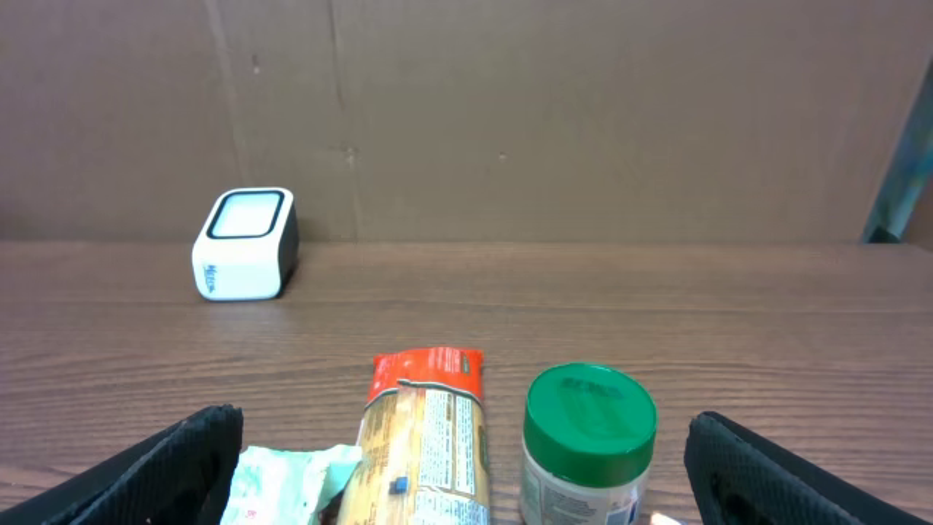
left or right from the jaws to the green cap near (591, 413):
right
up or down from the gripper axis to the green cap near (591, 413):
down
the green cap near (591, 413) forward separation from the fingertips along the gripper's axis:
11 centimeters
